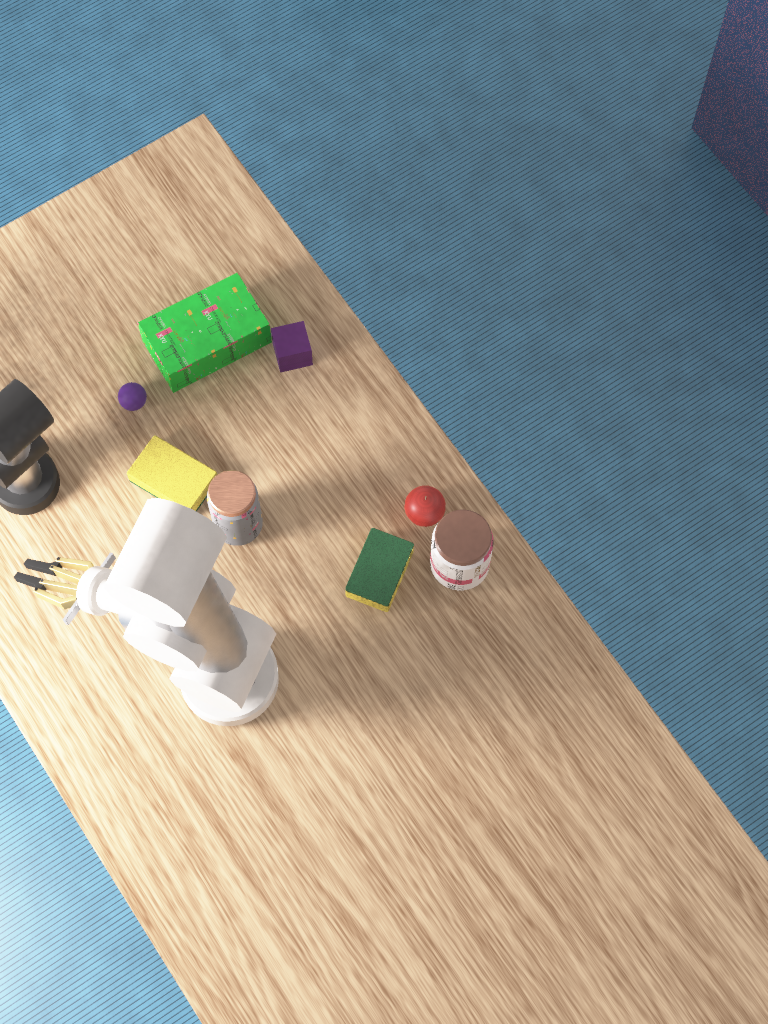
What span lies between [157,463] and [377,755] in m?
0.536

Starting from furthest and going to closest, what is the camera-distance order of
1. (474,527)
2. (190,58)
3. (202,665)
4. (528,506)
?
(190,58), (528,506), (474,527), (202,665)

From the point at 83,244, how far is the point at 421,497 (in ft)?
2.256

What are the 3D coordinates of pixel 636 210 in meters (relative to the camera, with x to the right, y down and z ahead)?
(0.528, -0.630, 3.687)

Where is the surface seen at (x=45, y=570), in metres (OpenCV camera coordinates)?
(-0.460, 0.079, 2.396)

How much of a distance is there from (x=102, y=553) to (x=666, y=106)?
1.835 metres

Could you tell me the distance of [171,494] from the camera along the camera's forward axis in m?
2.565

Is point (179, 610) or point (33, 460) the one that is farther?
point (33, 460)

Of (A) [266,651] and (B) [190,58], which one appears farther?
(B) [190,58]

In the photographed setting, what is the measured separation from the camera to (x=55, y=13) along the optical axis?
3.862 meters

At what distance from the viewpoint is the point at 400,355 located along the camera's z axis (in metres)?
3.566

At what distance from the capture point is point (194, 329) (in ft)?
8.609

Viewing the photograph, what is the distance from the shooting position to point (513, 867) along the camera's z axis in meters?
2.402

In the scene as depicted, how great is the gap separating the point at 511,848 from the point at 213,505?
2.051 ft

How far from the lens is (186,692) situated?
7.912 ft

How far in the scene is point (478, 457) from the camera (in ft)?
11.436

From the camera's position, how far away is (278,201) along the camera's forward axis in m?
3.693
